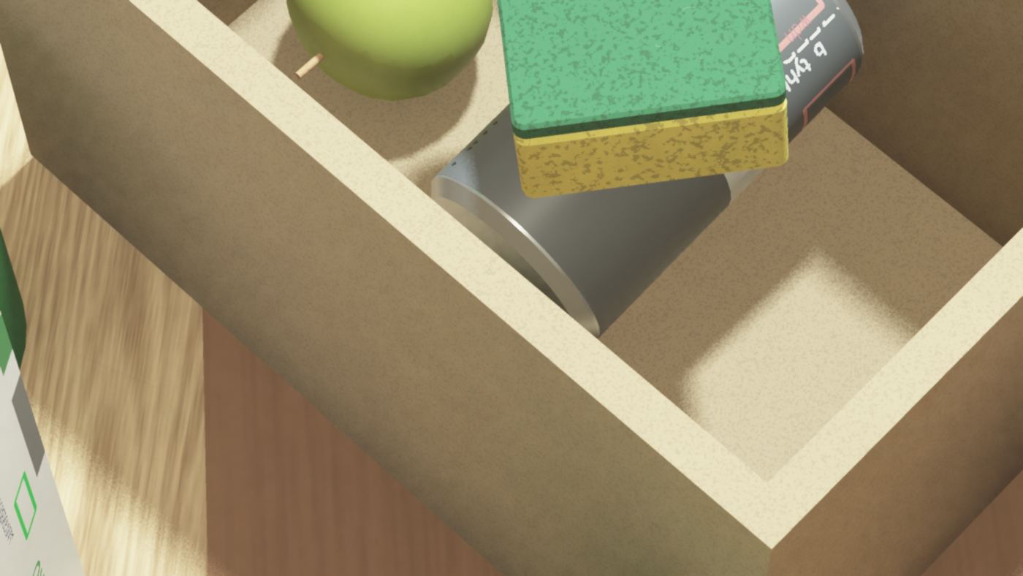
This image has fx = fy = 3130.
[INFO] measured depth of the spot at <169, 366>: 97.0 cm
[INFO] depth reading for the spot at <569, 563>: 88.0 cm
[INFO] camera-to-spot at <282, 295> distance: 90.6 cm
